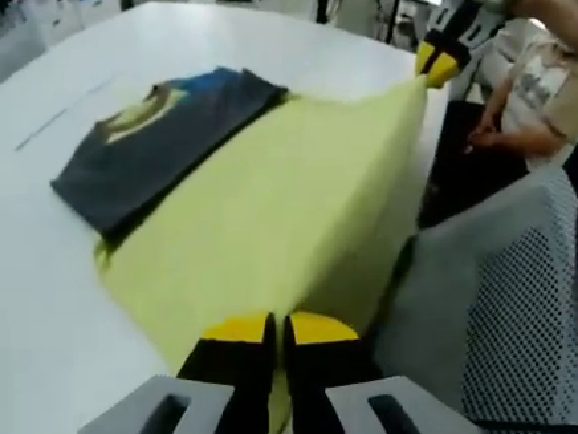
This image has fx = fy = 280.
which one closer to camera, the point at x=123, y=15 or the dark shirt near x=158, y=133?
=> the dark shirt near x=158, y=133
